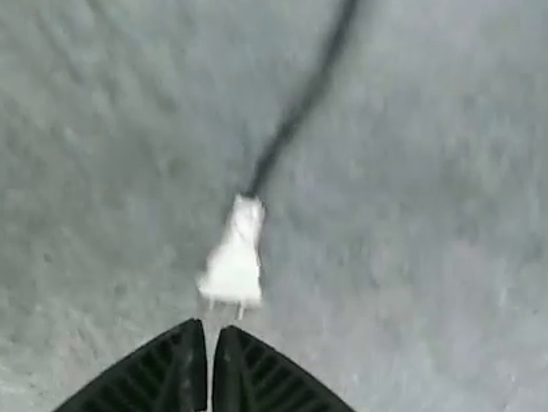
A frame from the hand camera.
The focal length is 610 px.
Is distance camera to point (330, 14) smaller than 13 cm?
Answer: No.
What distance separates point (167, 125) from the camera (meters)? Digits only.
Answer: 0.220
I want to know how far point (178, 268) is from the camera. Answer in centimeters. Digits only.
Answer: 24.3
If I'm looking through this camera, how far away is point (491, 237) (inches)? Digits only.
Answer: 11.2
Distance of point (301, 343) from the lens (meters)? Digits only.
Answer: 0.277
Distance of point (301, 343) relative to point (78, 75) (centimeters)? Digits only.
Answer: 15.2
